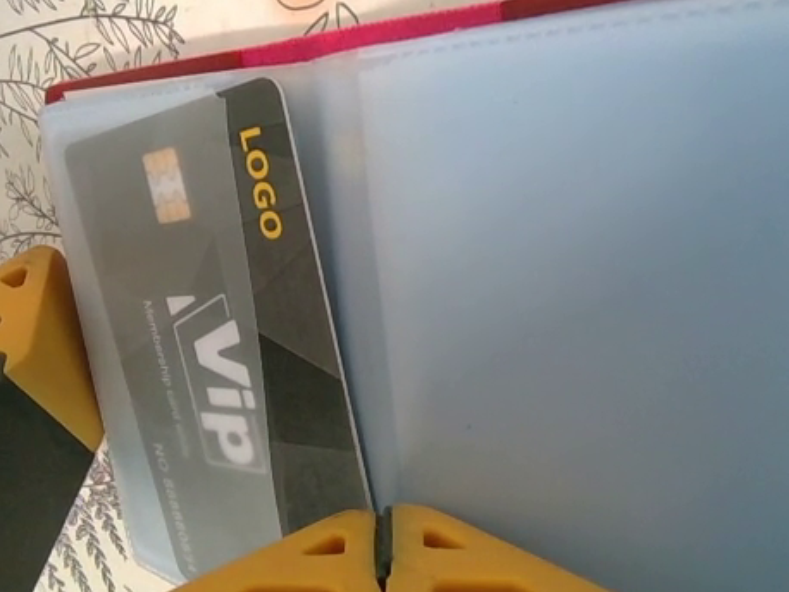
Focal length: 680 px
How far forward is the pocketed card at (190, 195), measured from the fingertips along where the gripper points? 0.028 m
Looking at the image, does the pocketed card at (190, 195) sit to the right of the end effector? no
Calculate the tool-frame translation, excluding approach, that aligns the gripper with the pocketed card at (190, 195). left by 0.029 m; up by 0.041 m
